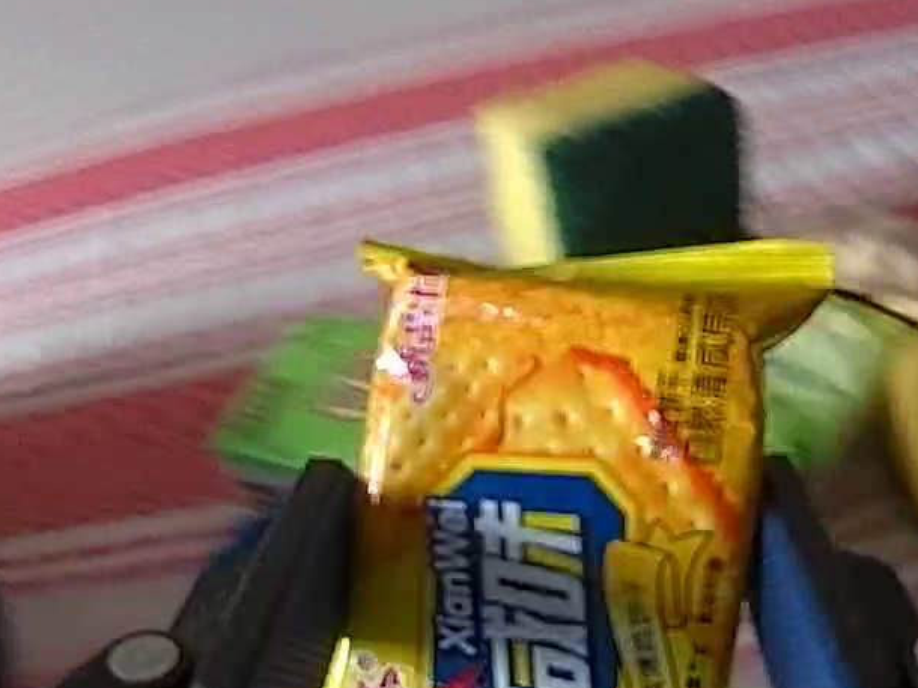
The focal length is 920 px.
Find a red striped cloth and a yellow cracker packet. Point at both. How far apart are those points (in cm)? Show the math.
Red striped cloth: at (56, 334), depth ≈ 26.5 cm
Yellow cracker packet: at (566, 423), depth ≈ 10.5 cm
Difference across the image ≈ 15.9 cm
Depth difference = 26.5 - 10.5 = 16.0 cm
Straight-line distance = √(difference across the image² + depth difference²) = √(15.9² + 16.0²) = 22.6 cm
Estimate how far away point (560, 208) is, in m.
0.19
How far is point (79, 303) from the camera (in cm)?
27.8
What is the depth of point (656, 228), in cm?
20.2
